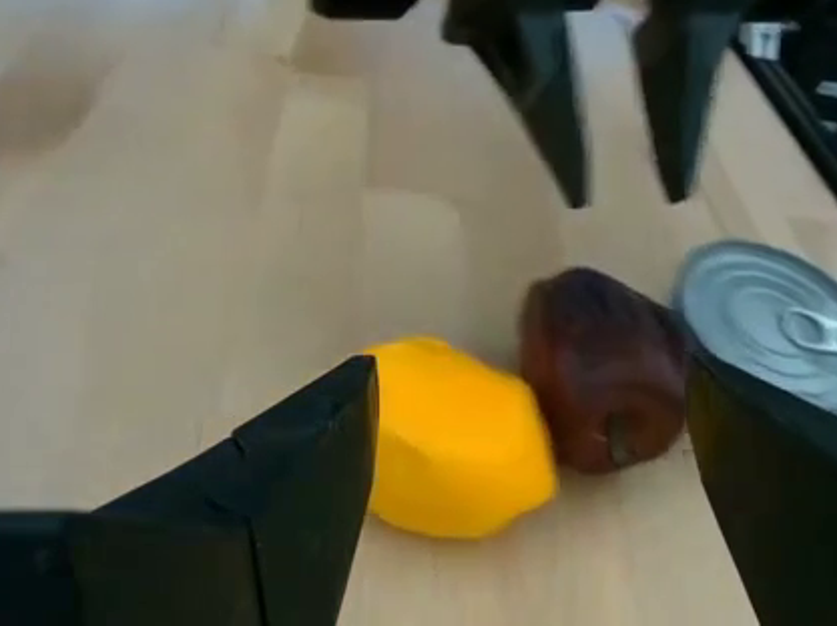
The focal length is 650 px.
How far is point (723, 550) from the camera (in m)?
0.255
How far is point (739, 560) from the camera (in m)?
0.088
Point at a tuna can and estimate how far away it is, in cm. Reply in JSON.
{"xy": [769, 316], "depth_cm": 28.1}
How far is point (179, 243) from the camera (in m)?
0.293
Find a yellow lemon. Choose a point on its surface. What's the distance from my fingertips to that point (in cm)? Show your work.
Where the fingertips would meet: at (525, 386), depth ≈ 11.0 cm
Yellow lemon: at (466, 474), depth ≈ 20.8 cm
Ahead = object depth − fingertip depth = 20.8 − 11.0 = 9.8 cm
Right of the fingertips ≈ -1.0 cm
Down from the fingertips ≈ 4.6 cm
Straight-line distance = √(ahead² + right² + down²) = √(9.8² + (-1.0)² + 4.6²) = 10.9 cm
